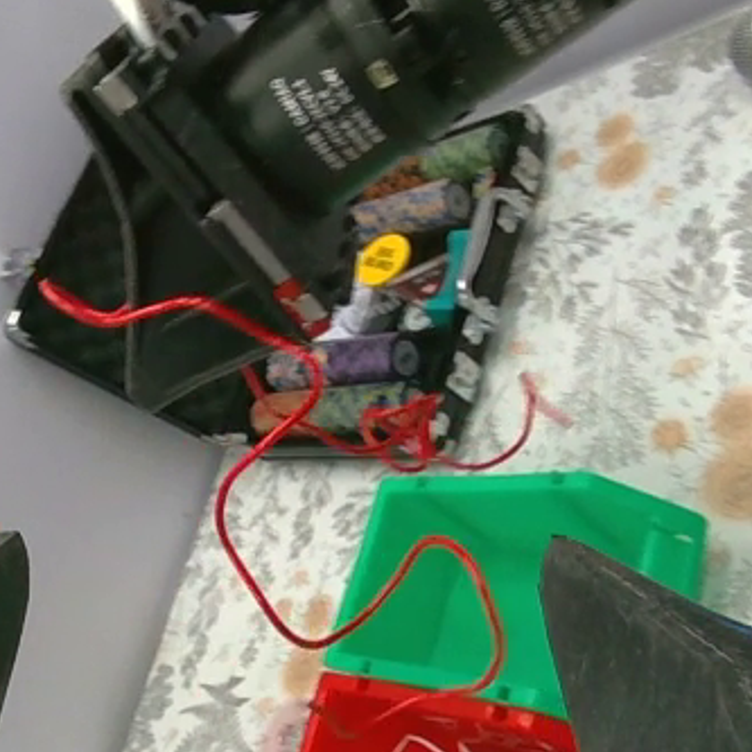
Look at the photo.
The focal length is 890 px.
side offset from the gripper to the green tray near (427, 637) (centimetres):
right 8.5
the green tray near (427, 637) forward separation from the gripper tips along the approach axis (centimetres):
18.2
